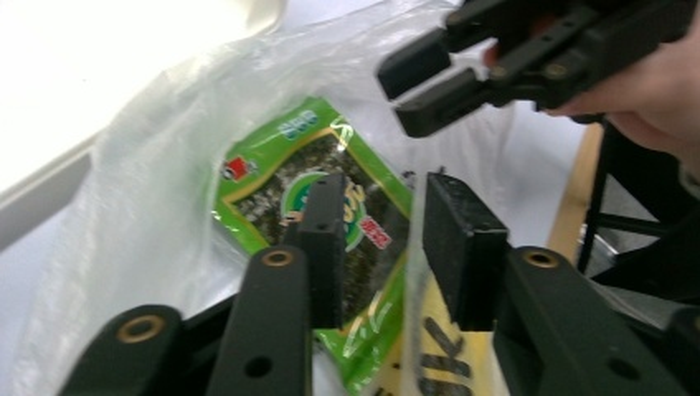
Q1. What distance is the bag at column 149, row 190 from the camera at (metres)? Answer in a sentence.
A1. The camera's distance to the bag at column 149, row 190 comes out to 0.190 metres.

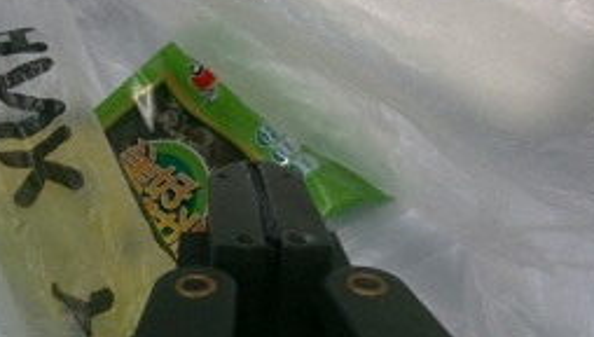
Q2. What distance is the packet at column 195, row 143 from the camera at (metres)? Answer in a sentence.
A2. The camera's distance to the packet at column 195, row 143 comes out to 0.205 metres.

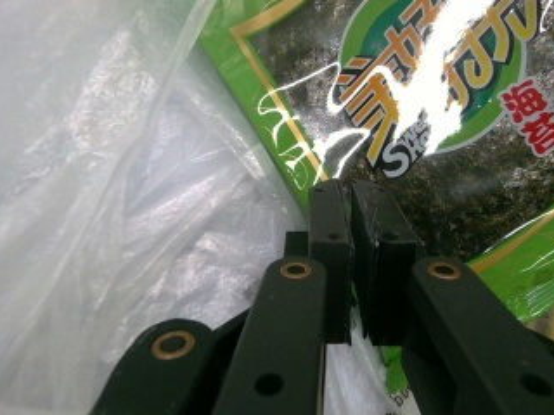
Q3. What distance is the packet at column 476, row 121 from the camera at (metres)? Answer in a sentence.
A3. The camera's distance to the packet at column 476, row 121 comes out to 0.103 metres.

